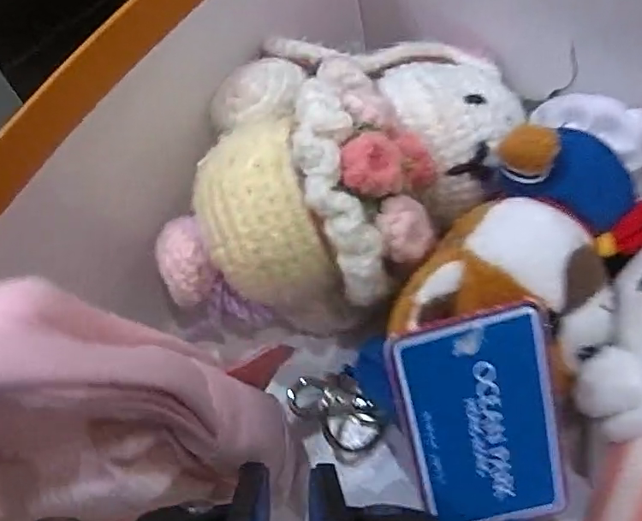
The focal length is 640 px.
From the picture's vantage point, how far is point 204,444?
0.403ft

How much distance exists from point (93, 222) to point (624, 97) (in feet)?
0.55

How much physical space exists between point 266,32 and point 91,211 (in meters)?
0.08

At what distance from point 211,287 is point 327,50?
0.08m

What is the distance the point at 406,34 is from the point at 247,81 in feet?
0.23

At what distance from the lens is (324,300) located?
17.4cm

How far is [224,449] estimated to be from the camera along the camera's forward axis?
0.410 feet

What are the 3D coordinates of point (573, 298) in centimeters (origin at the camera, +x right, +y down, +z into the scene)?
(6.5, 0.9, 15.5)

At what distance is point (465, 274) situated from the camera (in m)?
0.15

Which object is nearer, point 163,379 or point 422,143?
point 163,379

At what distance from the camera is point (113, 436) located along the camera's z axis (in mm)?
127

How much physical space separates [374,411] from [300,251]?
0.05m

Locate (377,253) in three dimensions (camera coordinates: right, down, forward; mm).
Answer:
(14, -2, 160)

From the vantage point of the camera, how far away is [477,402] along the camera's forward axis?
5.86 inches

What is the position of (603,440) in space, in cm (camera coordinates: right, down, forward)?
(8.1, 4.9, 16.3)

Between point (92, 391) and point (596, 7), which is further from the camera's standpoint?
point (596, 7)

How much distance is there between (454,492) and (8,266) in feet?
0.45

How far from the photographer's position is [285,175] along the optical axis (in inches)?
6.37

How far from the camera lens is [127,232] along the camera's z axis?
0.19 metres

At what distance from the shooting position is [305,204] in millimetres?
160
